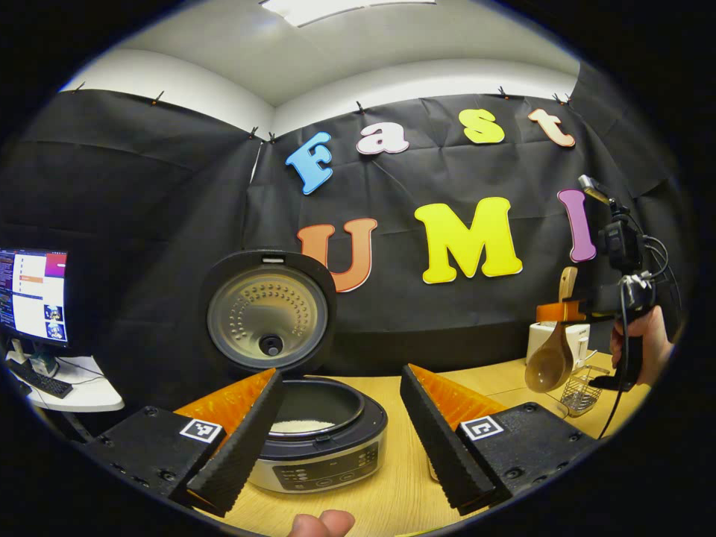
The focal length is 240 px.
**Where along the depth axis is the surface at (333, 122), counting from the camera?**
I'd estimate 965 mm.

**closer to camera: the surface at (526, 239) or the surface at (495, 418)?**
The surface at (495, 418) is closer to the camera.

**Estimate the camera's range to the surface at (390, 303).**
The depth is 745 mm.

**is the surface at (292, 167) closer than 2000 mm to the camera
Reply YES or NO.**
YES.

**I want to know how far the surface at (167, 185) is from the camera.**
The depth is 655 mm.

